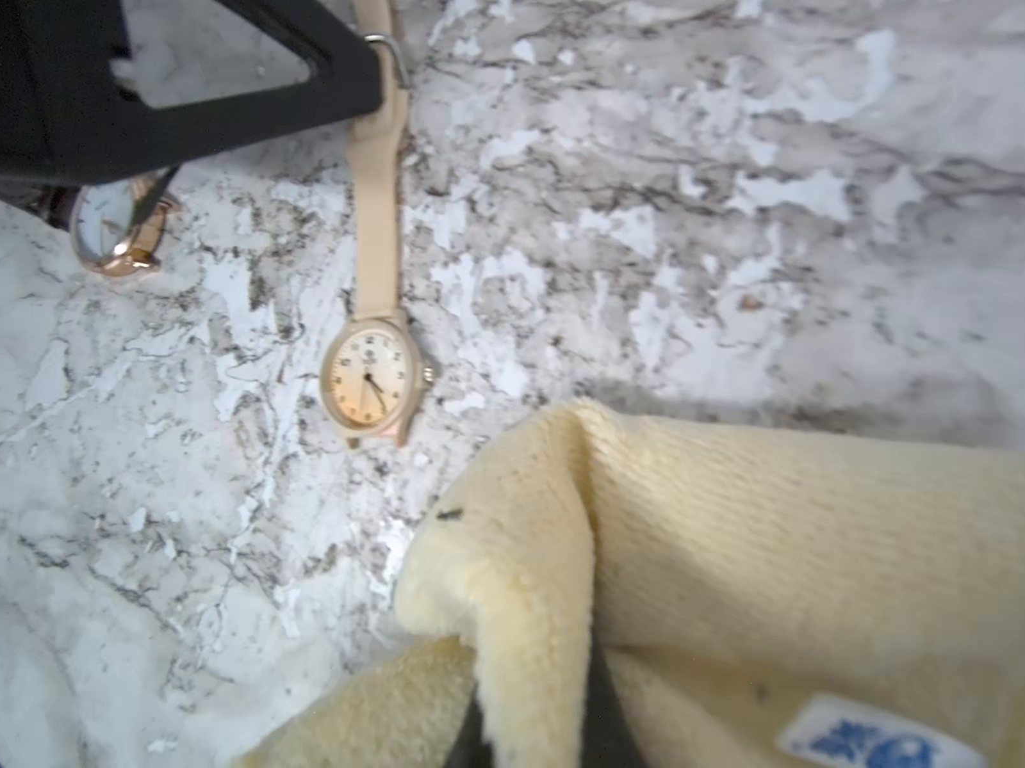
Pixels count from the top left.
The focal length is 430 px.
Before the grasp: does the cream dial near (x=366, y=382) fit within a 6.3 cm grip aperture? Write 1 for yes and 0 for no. 1
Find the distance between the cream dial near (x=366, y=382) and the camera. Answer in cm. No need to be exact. Close to 13 cm.
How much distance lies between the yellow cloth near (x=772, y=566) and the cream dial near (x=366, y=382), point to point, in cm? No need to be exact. roughly 11 cm
